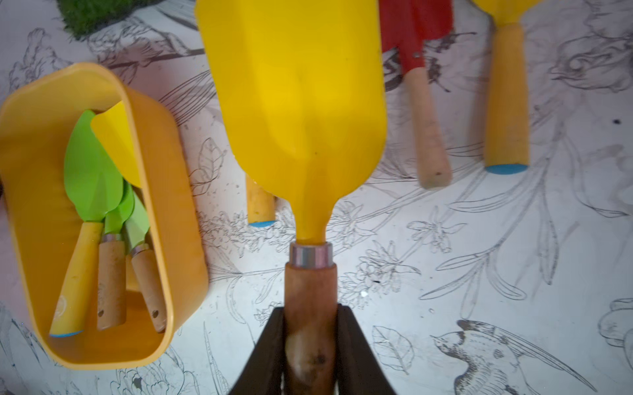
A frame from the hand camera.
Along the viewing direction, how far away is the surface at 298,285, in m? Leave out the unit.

0.078

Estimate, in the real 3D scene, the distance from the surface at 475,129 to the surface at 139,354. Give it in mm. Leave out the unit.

344

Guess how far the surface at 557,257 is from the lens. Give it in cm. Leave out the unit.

17.9

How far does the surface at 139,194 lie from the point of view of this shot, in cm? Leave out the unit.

25.1

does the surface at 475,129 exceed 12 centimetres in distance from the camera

yes

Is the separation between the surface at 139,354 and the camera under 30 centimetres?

yes

